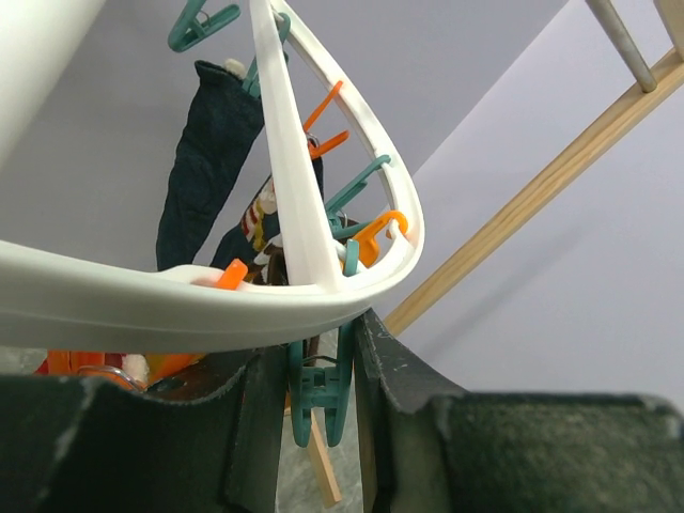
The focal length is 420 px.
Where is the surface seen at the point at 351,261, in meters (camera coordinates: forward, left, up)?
(0.126, -0.003, -0.001)

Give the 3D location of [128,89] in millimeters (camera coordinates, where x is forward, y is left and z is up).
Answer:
(430, 220, 176)

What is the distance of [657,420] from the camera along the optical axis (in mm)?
32

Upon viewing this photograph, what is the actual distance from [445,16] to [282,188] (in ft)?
1.858

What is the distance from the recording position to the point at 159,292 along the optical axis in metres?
0.072

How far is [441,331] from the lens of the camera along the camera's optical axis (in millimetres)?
840

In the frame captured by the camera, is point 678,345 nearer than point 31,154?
No

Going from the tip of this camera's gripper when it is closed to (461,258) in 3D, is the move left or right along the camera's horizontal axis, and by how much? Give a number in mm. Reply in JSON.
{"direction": "right", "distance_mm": 132}

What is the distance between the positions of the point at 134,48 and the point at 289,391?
40.9 cm

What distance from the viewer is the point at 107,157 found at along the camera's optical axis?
47.4 centimetres

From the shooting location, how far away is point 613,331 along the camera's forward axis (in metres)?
0.650

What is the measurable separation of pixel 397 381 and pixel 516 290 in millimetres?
730

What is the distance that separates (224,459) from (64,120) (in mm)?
475

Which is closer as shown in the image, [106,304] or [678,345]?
[106,304]

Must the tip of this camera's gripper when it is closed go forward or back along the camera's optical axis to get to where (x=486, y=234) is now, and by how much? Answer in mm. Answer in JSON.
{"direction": "forward", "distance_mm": 269}

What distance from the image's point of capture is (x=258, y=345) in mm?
94

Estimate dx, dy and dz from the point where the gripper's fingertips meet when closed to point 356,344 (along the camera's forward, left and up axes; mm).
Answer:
(-30, -10, -7)

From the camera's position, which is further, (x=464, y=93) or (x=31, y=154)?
(x=464, y=93)

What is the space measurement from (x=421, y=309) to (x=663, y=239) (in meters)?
0.411

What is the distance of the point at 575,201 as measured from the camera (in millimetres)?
678

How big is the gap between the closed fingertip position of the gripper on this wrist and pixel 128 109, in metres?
0.412

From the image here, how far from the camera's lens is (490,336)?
2.550 ft

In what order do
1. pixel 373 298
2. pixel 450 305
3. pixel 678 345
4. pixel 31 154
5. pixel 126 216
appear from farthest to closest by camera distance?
1. pixel 450 305
2. pixel 678 345
3. pixel 126 216
4. pixel 31 154
5. pixel 373 298

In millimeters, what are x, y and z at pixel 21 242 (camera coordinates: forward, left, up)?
(487, 375, 20)

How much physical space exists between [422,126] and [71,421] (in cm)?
77.7

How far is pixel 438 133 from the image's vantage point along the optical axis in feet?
2.586

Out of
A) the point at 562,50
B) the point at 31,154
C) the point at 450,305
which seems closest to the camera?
the point at 31,154
